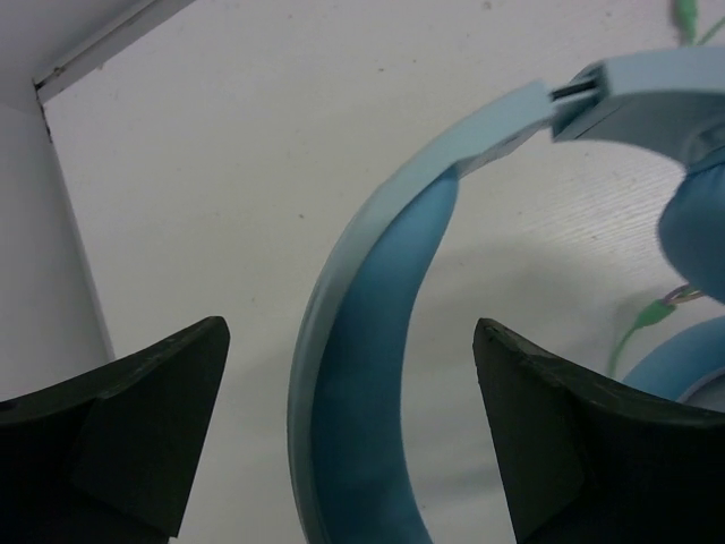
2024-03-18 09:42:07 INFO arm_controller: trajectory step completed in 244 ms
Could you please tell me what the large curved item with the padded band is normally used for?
It looks like a pair of headphones, which are normally used for listening to audio.
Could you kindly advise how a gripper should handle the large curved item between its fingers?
Please grip the band gently and avoid twisting or forcing its hinged part.
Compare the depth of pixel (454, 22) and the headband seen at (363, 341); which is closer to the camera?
headband seen at (363, 341)
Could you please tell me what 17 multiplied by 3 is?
It is 51.
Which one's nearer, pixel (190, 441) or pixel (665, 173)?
pixel (190, 441)
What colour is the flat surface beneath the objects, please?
The surface is white or off-white.
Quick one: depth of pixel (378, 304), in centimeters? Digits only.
10.2
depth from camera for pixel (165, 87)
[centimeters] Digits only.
44.9
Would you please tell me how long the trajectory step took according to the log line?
The trajectory step took 244 ms.
